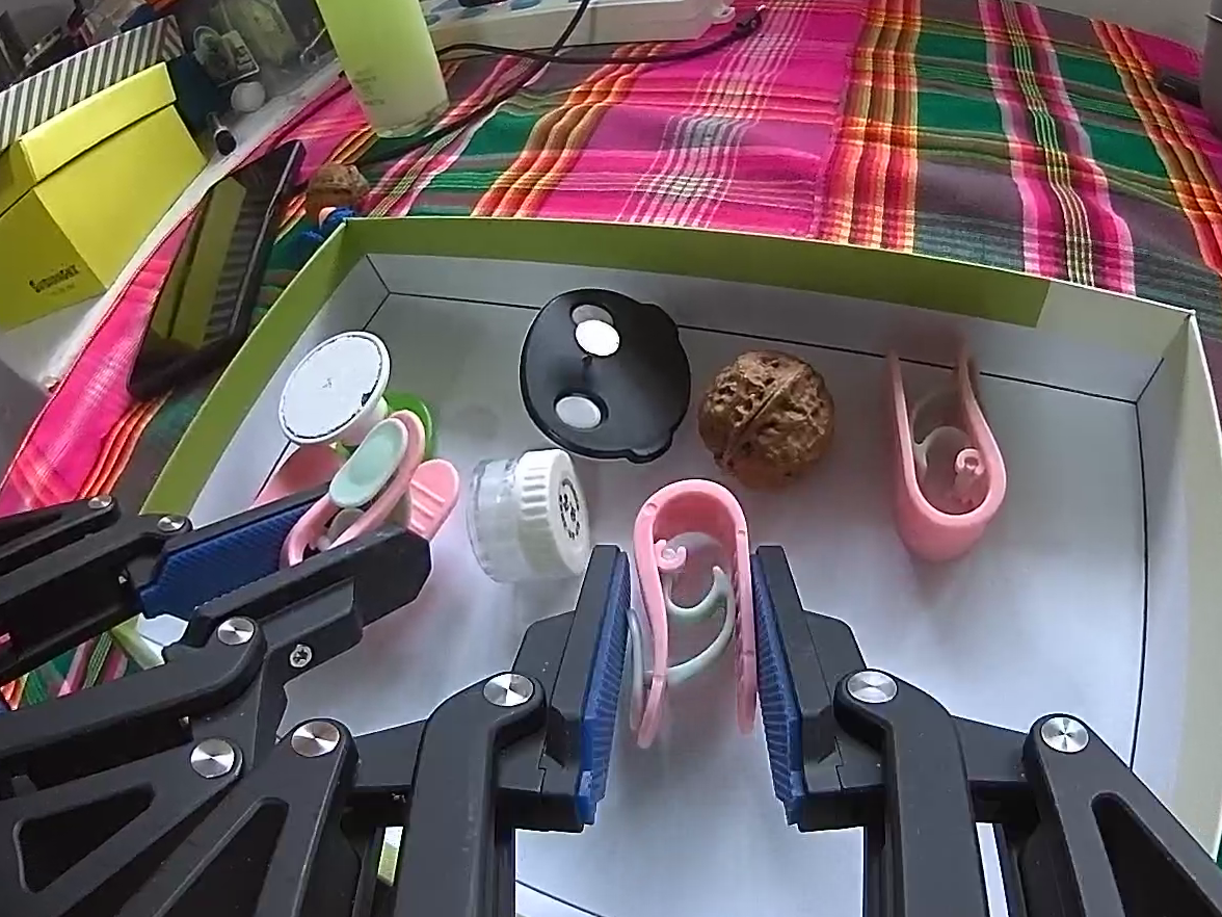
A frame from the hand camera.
The walnut at (768,410) is roughly 2.9 cm across.
The box at (1097,598) has a depth from the camera of 11.2 cm.
